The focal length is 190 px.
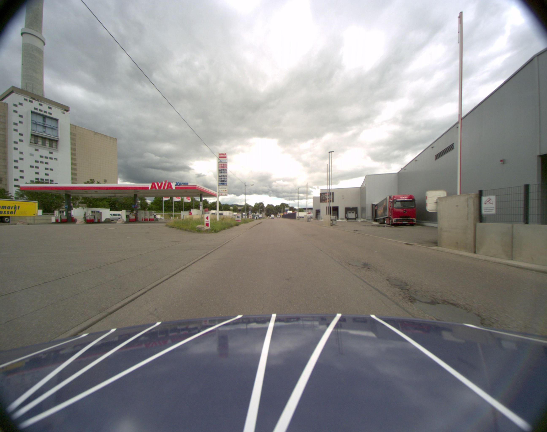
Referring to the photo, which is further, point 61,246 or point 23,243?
point 23,243

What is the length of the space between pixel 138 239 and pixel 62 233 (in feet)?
29.6

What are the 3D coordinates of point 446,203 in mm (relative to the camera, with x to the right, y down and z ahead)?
(6842, -567, 7652)

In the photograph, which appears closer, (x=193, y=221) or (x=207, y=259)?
(x=207, y=259)

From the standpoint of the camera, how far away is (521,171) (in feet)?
35.3

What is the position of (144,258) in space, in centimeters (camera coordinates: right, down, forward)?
(-485, 151, 716)

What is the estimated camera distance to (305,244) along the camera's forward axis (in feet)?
32.5

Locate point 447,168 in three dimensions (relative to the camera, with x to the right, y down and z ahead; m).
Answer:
(17.06, -4.90, 18.95)

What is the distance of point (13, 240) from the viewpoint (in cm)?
1230

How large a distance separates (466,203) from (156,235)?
1791 cm

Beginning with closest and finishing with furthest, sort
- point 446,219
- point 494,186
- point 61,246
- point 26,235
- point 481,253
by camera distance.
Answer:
point 481,253
point 446,219
point 61,246
point 494,186
point 26,235

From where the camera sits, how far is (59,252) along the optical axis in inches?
340

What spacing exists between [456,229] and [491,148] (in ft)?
36.1

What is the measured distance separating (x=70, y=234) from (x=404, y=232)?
82.9 ft

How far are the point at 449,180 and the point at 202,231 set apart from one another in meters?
23.5

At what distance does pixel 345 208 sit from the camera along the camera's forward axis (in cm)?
5695

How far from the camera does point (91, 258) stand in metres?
7.29

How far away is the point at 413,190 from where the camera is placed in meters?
28.7

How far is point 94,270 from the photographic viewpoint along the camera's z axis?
5.59 meters

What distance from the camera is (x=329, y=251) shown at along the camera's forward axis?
26.4 ft

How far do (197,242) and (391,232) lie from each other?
13.3 m

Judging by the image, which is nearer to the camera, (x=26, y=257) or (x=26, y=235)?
(x=26, y=257)

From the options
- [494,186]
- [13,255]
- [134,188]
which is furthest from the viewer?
[134,188]
